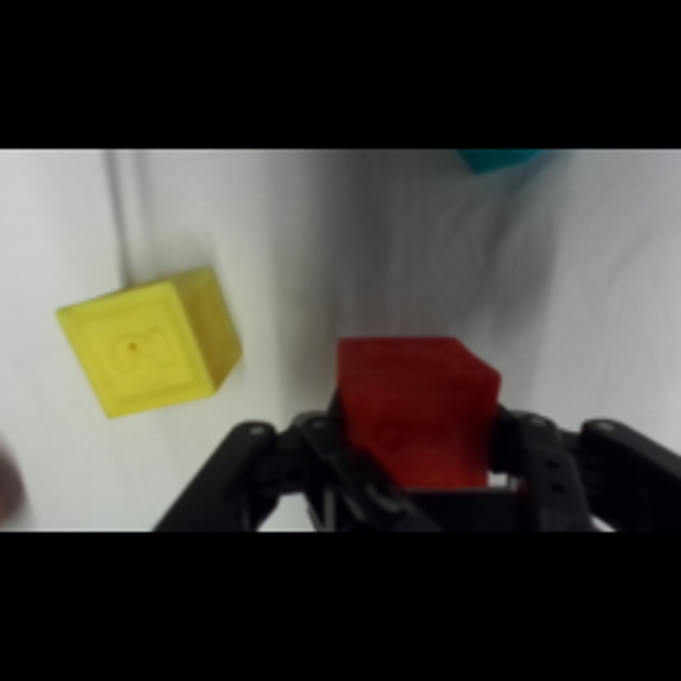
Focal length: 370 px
which is nearer, the point at 120,487 or the red cube located at 414,411
Tell me briefly.
The red cube located at 414,411 is nearer.
From the camera, how far is the point at 615,223? Tell me briefly.
Approximately 19.4 cm.
distance camera the point at 232,220
Tell me briefly.
Maybe 19.6 cm.
Measured from the camera, is the point at 162,308 farther than the point at 484,342?
Nope
Tell me the distance between the camera and the yellow cube located at 150,342. Tell me briefly.
Approximately 16.7 cm.
Depth of the point at 369,244 from the viewer? Tell me briefly.
The depth is 19.9 cm.
